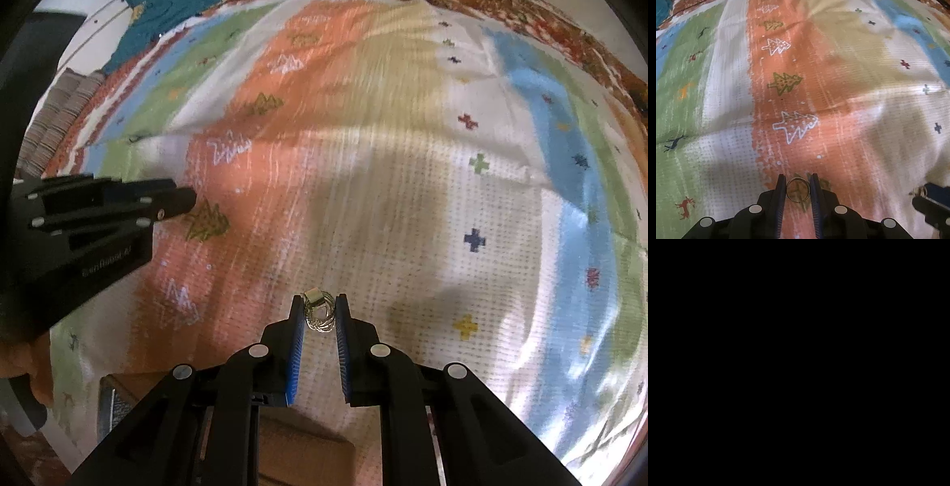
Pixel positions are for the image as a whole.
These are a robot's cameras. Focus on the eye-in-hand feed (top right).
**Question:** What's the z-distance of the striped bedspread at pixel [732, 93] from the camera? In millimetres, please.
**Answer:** 183 millimetres

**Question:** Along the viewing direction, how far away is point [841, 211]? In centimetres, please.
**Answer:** 7.1 centimetres

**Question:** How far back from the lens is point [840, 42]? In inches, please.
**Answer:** 8.8 inches

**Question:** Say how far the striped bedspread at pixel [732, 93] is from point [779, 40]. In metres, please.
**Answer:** 0.109 metres

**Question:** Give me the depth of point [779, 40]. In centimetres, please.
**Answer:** 22.3 centimetres

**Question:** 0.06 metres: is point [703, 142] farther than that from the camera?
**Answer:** yes

